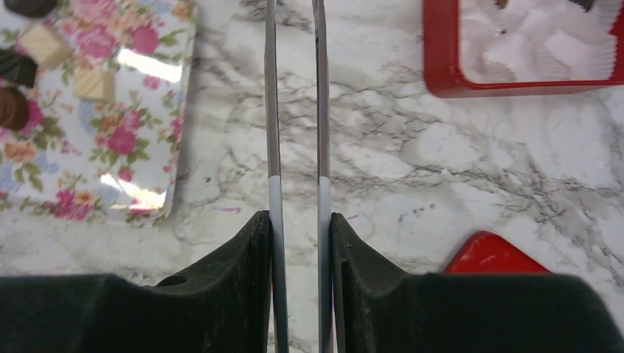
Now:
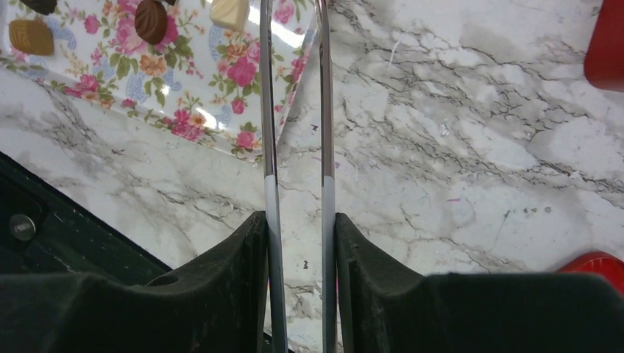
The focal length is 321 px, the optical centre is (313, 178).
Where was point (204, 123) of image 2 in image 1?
[93, 199]
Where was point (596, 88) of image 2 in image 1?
[438, 98]
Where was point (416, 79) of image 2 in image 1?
[291, 117]
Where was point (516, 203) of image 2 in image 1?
[405, 207]
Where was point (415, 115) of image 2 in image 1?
[298, 149]
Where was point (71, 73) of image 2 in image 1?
out of view
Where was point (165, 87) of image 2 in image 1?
[40, 171]
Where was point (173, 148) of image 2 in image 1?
[62, 231]
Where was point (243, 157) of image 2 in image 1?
[141, 223]
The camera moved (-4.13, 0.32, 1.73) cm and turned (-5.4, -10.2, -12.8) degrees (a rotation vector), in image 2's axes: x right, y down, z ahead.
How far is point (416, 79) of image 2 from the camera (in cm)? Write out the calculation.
Match in image 1: (291, 117)
Lens distortion: small
Without the rotation = (291, 117) rotated by (5.4, 10.2, 12.8) degrees = (366, 88)
Disparity in x = 366 - 416 = -50 px
Pixels from centre = 366 - 313 = 53 px
Depth = (focal length * move right - pixels from centre * move ahead) / disparity = (321 * (-4.13) - 53 * 1.73) / (-50) = (-1325.73 - 91.69) / (-50) = -1417.42 / (-50) = 28.3 cm
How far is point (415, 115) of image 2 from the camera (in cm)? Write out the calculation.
Match in image 1: (298, 149)
Lens distortion: small
Without the rotation = (298, 149) rotated by (5.4, 10.2, 12.8) degrees = (366, 122)
Disparity in x = 366 - 415 = -49 px
Pixels from centre = 366 - 313 = 53 px
Depth = (focal length * move right - pixels from centre * move ahead) / disparity = (321 * (-4.13) - 53 * 1.73) / (-49) = (-1325.73 - 91.69) / (-49) = -1417.42 / (-49) = 28.9 cm
